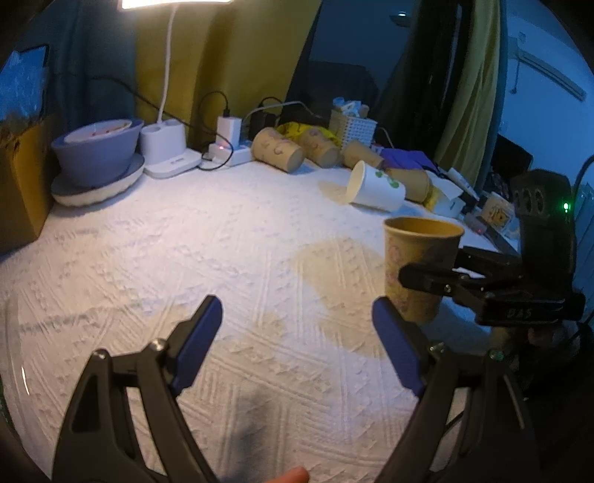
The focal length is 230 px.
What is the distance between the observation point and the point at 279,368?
13.9cm

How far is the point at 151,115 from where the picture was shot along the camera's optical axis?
0.30 meters

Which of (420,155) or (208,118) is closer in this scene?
(208,118)

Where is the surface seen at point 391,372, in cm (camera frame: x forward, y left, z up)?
(14.7, -7.6, -10.5)

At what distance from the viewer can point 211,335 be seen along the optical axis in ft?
0.32

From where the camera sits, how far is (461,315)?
0.21 meters

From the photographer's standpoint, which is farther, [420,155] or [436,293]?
[420,155]

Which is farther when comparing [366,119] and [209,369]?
[366,119]

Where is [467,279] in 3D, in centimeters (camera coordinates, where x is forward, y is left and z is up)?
(11.4, -11.0, -2.5)

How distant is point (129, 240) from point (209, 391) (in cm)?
17.3

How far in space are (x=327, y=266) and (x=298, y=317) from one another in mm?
72

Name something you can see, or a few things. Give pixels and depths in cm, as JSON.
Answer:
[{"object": "plate", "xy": [115, 190], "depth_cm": 23.3}]

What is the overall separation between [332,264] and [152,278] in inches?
7.01

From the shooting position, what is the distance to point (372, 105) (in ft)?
2.61

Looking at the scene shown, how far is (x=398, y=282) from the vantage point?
0.16 metres

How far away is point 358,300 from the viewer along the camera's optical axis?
204mm

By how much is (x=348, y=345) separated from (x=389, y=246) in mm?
84

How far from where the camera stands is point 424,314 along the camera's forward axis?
0.518 ft
